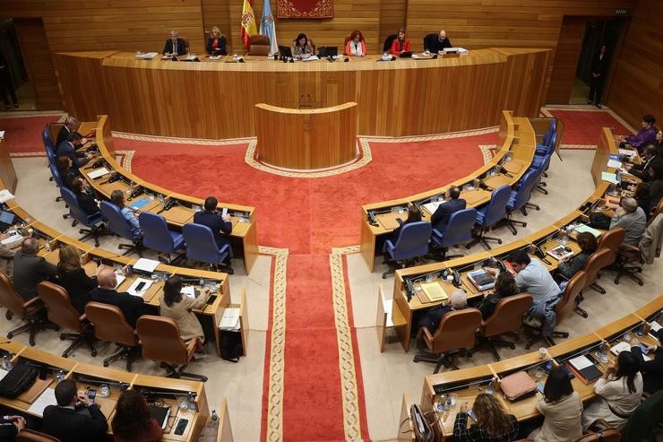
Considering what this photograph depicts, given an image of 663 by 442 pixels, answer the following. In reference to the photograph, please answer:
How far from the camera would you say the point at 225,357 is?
6.19 metres

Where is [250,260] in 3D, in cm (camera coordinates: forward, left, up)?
(771, 118, -57)

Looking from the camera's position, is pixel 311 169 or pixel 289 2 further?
pixel 289 2

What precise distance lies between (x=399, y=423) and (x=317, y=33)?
1082 cm

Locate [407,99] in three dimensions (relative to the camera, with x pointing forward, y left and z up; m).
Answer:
(11.82, -1.69, 2.70)

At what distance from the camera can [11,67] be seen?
15.2 meters

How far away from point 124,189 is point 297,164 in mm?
3470

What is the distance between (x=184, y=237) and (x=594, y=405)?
5199 millimetres

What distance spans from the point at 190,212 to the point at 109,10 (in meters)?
7.96

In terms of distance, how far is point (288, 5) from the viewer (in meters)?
13.4

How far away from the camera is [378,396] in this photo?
583 cm

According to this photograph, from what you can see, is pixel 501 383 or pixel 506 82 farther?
pixel 506 82

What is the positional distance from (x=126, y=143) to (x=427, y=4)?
817cm

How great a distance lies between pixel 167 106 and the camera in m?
11.7

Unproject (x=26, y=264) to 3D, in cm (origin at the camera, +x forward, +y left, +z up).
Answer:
(611, 352, -51)

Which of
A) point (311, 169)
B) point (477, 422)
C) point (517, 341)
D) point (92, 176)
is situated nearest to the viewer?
point (477, 422)

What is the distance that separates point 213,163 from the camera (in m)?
10.9

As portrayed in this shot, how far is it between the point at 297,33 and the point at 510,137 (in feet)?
21.1

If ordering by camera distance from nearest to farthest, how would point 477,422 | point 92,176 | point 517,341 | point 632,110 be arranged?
1. point 477,422
2. point 517,341
3. point 92,176
4. point 632,110

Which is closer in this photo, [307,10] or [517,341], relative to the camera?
[517,341]

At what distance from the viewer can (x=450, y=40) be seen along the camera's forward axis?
45.5ft

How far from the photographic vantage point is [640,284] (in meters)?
7.68

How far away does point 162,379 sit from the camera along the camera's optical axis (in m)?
4.91
